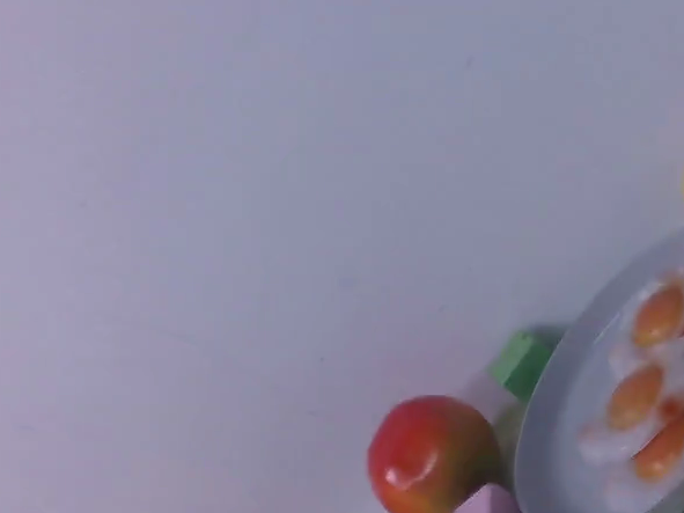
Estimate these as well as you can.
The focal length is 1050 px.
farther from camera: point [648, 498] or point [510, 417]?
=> point [510, 417]
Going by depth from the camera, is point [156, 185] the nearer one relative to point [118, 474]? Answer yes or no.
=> yes
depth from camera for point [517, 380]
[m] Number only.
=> 0.609
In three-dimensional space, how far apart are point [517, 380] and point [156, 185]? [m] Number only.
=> 0.235
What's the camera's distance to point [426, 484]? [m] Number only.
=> 0.587
